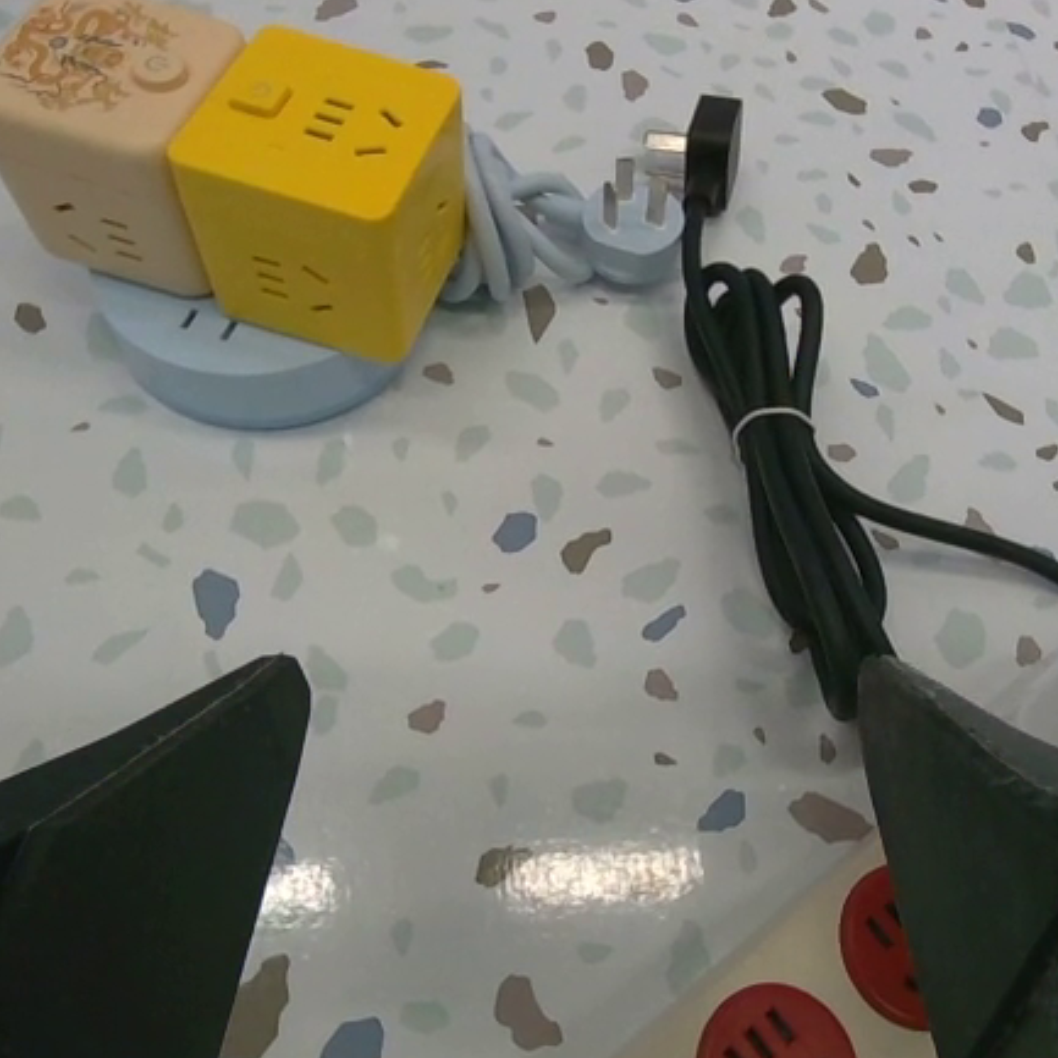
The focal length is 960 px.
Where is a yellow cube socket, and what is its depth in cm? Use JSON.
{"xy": [318, 157], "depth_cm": 23.9}
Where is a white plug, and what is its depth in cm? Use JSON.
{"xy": [629, 230], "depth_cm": 33.4}
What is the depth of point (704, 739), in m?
0.272
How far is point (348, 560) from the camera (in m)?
0.282
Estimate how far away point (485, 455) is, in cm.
30.8
